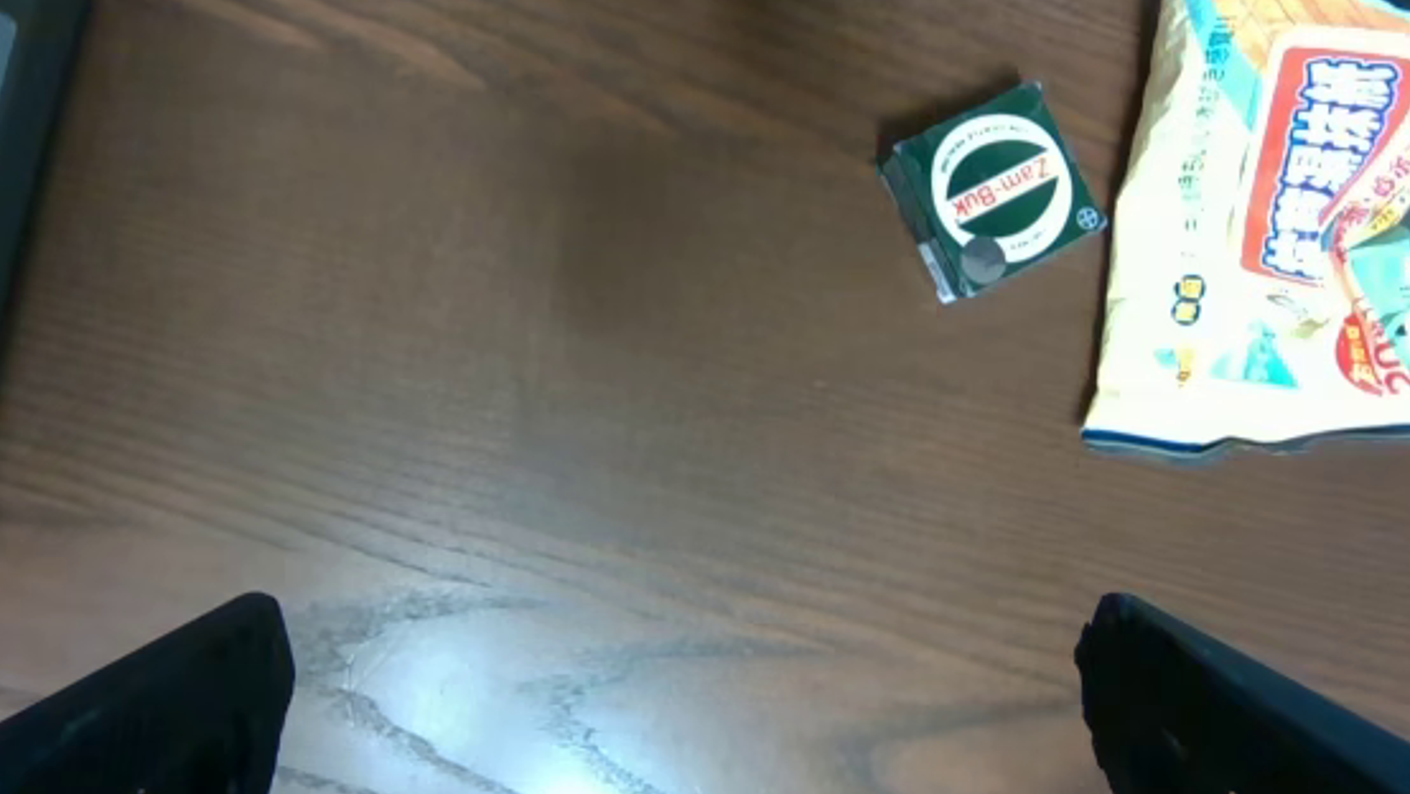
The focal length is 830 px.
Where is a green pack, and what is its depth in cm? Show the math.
Location: (986, 181)
Endpoints: (912, 231), (1067, 154)
Apparent size = √((1067 - 912)² + (231 - 154)²) = 173 px
Real size ≈ 6.5 cm
Depth = focal length · real size / apparent size = 830 · 6.5 / 173 = 31.2 cm
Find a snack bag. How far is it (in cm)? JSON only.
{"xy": [1296, 288], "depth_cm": 29.6}
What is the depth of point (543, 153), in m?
0.31
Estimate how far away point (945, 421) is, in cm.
32.4
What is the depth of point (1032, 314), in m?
0.33
